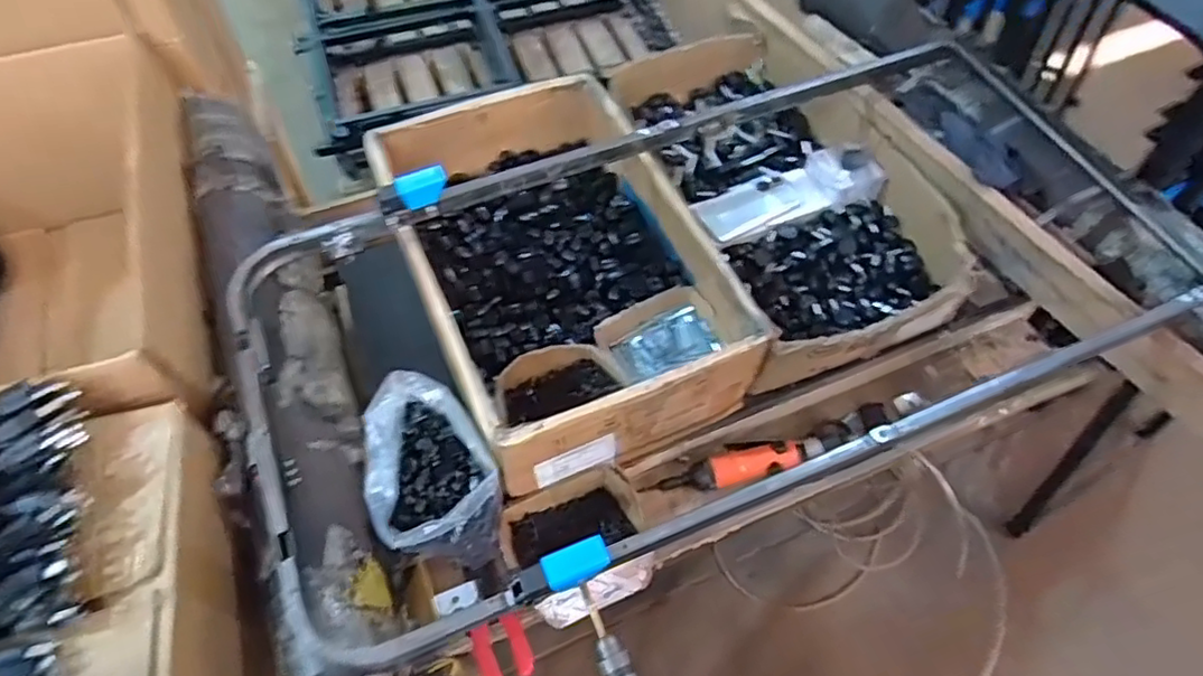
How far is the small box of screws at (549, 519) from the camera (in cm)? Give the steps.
Edge pixels: (507, 563), (642, 507)
Real span ~ 17.2 cm
Span in pixels = sqrt((642 - 507)**2 + (563 - 507)**2) = 146 px
Focal length ~ 700 px
Depth = focal length * real span / span in pixels = 700 * 17.2 / 146 = 82.5 cm
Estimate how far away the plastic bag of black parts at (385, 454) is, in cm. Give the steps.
Edge pixels: (426, 375), (426, 557)
Real span ~ 20.3 cm
Span in pixels = 557 - 375 = 182 px
Depth = focal length * real span / span in pixels = 700 * 20.3 / 182 = 78.1 cm
